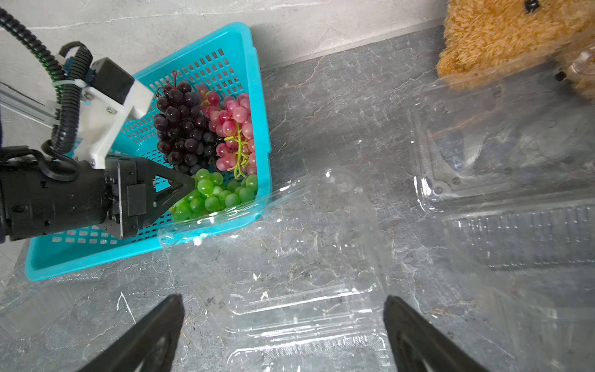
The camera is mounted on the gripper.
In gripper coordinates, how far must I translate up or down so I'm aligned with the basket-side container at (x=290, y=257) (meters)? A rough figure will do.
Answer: Down 0.11 m
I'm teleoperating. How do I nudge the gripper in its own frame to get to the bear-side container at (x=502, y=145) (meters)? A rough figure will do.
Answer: Right 0.24 m, up 0.02 m, forward 0.17 m
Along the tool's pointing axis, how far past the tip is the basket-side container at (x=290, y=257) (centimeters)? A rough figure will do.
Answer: 14 cm
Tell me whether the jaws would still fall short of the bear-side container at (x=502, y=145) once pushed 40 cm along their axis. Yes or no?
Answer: No
